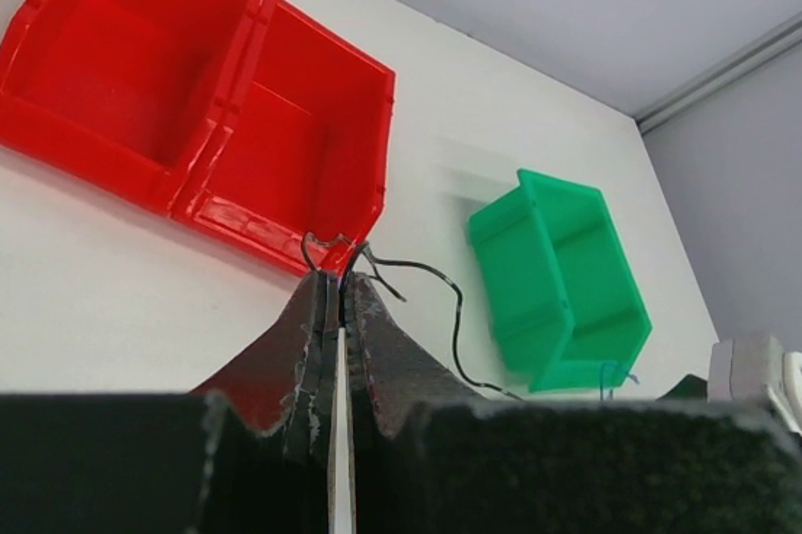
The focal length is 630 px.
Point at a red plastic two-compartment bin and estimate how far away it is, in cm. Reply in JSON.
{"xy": [172, 86], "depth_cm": 45.8}
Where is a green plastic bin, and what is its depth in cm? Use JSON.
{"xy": [570, 319], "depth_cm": 48.5}
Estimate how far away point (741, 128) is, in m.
0.857
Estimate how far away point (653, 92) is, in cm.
91.5
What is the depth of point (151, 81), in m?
0.450
